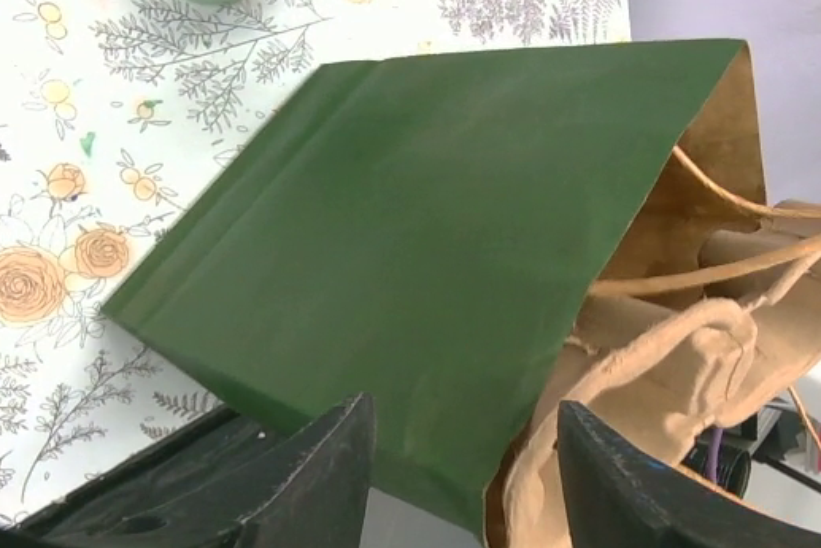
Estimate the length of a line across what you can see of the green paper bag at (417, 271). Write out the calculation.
Physical span ≈ 21.3 cm
Edge pixels: (287, 429), (606, 46)
Span in the image = sqrt((606 - 287)^2 + (429 - 46)^2) = 498 px
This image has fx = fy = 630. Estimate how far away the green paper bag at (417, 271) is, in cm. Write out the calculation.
Depth = focal length * physical span / span in the image = 630 * 21.3 / 498 = 26.9 cm
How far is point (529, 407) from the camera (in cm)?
17.6
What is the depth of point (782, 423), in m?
1.680
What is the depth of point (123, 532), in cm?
6.8
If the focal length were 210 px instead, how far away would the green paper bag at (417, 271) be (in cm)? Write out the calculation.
Depth = focal length * physical span / span in the image = 210 * 21.3 / 498 = 9.0 cm
